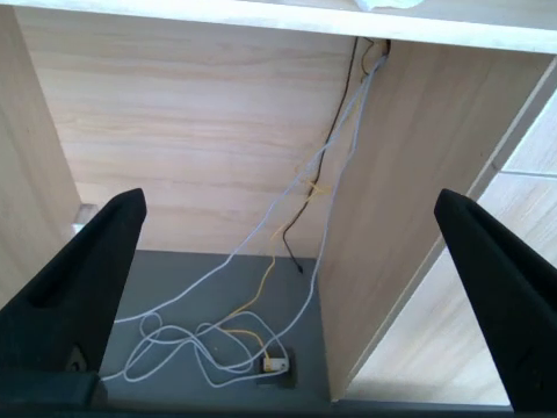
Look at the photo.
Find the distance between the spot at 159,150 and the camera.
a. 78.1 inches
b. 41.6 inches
b
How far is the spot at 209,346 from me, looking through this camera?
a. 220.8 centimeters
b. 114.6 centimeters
b
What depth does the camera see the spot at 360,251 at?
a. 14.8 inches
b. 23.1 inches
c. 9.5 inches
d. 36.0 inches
d
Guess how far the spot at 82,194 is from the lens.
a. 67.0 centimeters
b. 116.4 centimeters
b
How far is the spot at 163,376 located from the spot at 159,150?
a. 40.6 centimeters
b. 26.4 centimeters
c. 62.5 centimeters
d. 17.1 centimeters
c
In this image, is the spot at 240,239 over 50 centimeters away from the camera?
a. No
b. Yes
b
